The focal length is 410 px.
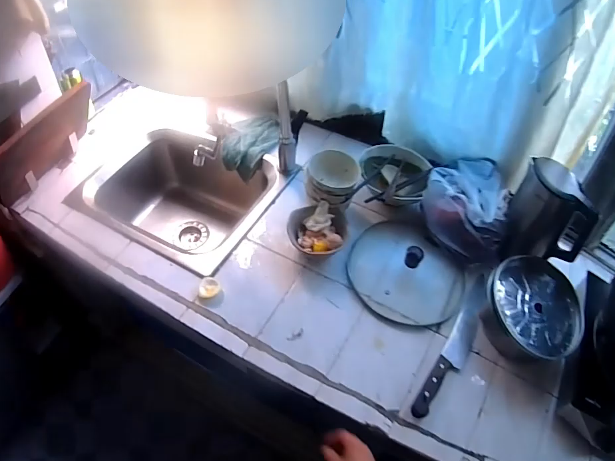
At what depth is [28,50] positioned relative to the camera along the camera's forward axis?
2.628 ft

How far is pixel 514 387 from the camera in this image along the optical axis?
0.714 meters

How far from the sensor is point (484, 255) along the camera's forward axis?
34.61 inches

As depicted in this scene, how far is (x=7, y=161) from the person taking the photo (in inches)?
30.71

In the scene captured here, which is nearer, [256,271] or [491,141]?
[256,271]

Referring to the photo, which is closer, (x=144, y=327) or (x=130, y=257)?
(x=130, y=257)

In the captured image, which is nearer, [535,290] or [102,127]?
[535,290]

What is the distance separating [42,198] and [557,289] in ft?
4.328

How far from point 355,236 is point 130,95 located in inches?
36.34

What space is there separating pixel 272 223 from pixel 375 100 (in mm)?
449

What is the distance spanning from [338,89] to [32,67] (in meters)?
0.807

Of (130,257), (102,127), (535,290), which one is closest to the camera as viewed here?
(535,290)

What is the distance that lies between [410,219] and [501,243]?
224mm

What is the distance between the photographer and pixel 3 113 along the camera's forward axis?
81.4 centimetres

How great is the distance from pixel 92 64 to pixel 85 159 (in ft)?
1.322

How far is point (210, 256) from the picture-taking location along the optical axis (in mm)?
864

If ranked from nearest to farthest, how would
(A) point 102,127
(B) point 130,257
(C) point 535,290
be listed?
(C) point 535,290 < (B) point 130,257 < (A) point 102,127

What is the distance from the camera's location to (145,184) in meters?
1.158

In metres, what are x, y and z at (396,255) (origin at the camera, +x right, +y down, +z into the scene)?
(0.196, 0.050, 0.882)

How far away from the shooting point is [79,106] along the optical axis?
955 mm

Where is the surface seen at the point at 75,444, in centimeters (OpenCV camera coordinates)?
(-81.7, 75.8, 114.7)

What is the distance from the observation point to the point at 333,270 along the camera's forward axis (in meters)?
0.849

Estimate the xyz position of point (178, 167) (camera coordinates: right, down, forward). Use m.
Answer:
(-0.397, -0.206, 1.239)
